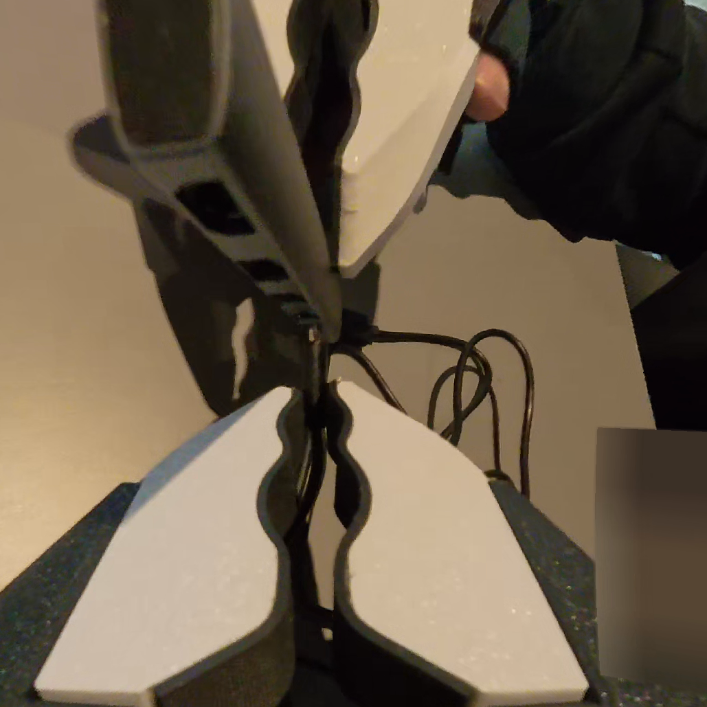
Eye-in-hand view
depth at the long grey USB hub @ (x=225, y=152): 0.059 m
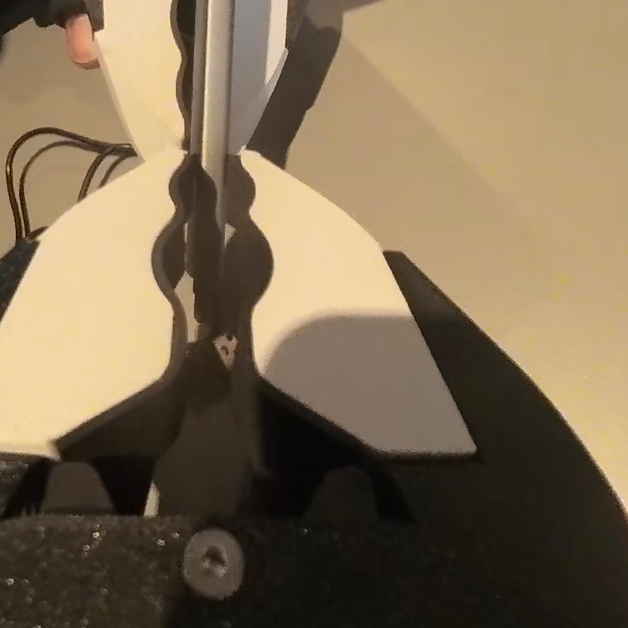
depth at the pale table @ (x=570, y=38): 0.191 m
